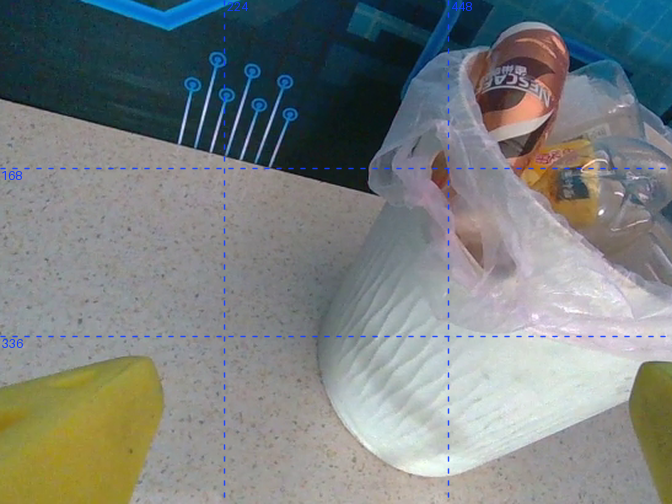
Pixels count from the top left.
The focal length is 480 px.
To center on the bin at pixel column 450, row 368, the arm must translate right.
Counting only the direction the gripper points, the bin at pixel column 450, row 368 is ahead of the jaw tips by 0.17 m.
